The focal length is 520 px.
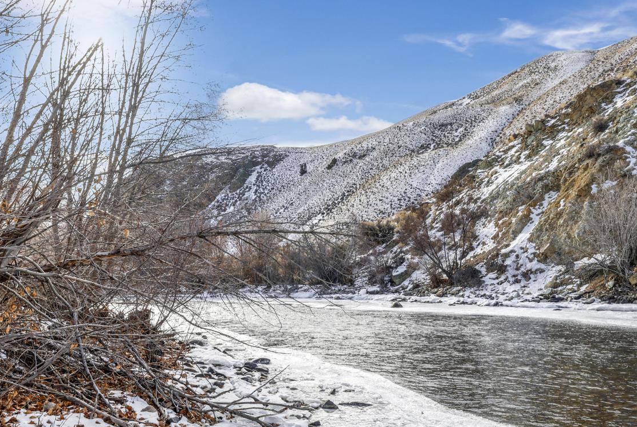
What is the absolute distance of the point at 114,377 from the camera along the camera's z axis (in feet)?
18.8

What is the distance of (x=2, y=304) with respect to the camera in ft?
16.4

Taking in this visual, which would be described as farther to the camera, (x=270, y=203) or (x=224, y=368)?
(x=270, y=203)

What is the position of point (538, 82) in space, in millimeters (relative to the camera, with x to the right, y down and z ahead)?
(29302, -16954, 71682)

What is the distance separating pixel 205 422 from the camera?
5.18 metres

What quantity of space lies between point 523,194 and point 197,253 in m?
28.0

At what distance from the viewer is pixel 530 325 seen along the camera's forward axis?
14753 millimetres

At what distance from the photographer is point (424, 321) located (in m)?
16.7

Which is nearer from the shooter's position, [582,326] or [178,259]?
[178,259]

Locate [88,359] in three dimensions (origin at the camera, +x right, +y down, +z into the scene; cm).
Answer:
(-237, 152, 518)

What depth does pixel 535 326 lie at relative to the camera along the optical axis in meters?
14.5

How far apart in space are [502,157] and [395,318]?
964 inches

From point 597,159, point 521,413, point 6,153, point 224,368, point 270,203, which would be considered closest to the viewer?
point 6,153

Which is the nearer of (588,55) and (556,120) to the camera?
(556,120)

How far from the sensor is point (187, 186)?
6.86m

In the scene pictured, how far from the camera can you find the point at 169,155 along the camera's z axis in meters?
6.95

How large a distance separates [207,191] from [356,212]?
41.9 m

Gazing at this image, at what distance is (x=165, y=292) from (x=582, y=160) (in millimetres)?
26644

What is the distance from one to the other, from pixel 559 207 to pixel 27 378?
25.4 m

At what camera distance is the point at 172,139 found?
6.84 meters

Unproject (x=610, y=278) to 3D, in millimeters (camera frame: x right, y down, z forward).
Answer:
(11266, 2590, 19852)

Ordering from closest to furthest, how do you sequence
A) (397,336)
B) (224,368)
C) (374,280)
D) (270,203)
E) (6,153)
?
(6,153), (224,368), (397,336), (374,280), (270,203)

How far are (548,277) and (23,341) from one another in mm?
22603
